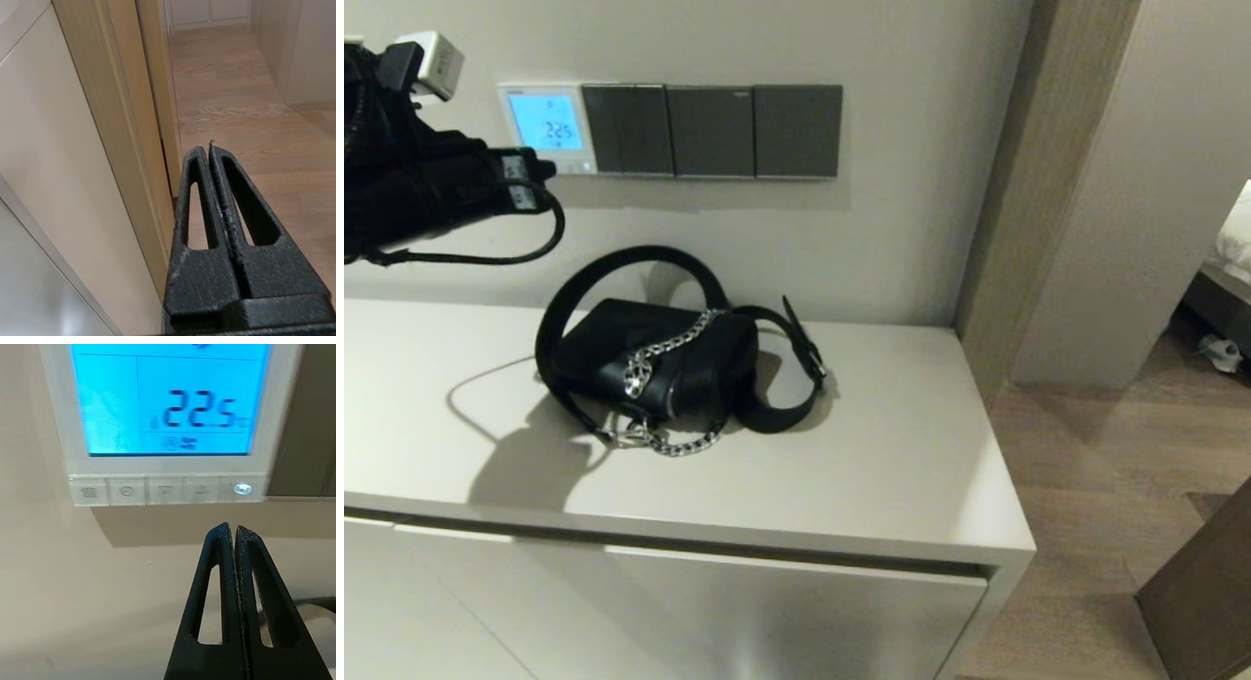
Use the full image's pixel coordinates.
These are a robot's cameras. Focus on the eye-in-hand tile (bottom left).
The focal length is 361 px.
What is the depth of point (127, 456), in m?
0.15
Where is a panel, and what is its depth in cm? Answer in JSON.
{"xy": [280, 410], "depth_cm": 13.9}
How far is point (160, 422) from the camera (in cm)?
13.8
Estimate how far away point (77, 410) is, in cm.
12.9
